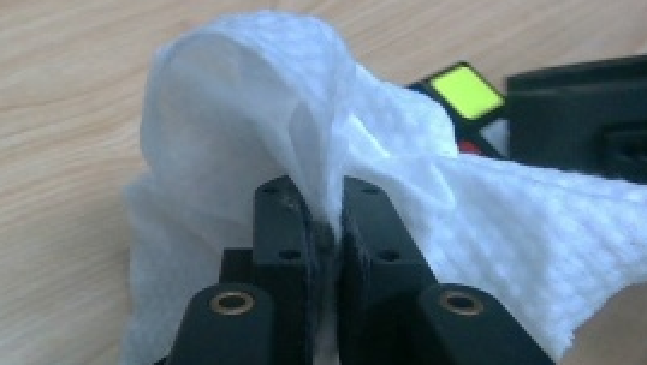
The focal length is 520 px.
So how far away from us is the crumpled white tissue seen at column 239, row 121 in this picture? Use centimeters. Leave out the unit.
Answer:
9
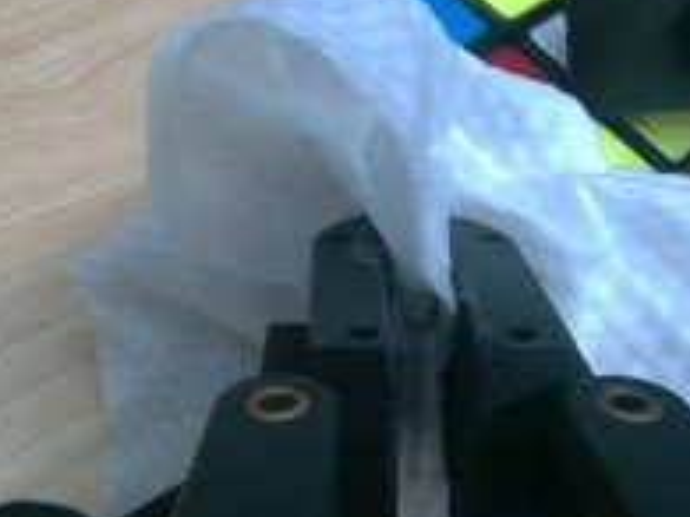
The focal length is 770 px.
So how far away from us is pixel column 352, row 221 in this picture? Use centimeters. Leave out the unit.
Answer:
9
